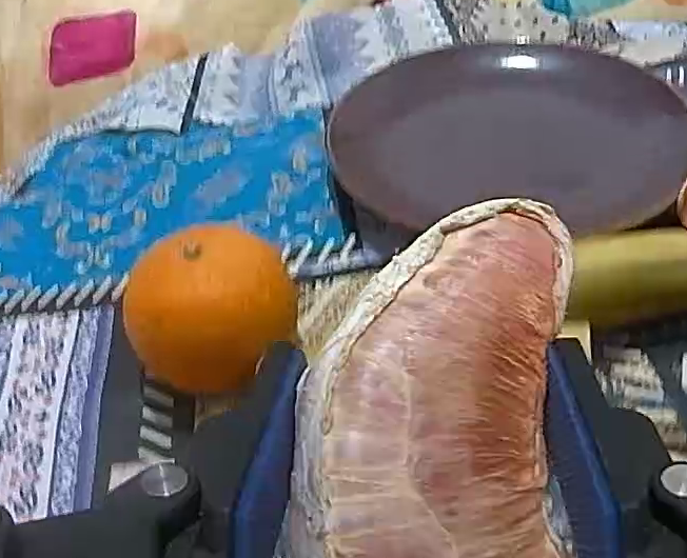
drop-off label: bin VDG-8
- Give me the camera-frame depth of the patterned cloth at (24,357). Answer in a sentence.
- From where the picture was taken, the patterned cloth at (24,357) is about 27.1 centimetres away.
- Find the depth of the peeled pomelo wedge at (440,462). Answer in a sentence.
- The distance from the camera to the peeled pomelo wedge at (440,462) is 9.9 centimetres.
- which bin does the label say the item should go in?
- it should go in bin VDG-8.
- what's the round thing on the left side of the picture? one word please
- orange
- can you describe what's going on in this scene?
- a gripper with dark jaws and blue pads is holding a big pinkish citrus segment up close to the camera. behind it there's a whole orange, a dark round plate and something long and yellow-green, all sitting on a colorful patterned cloth.
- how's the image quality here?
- a bit soft and grainy, but well lit
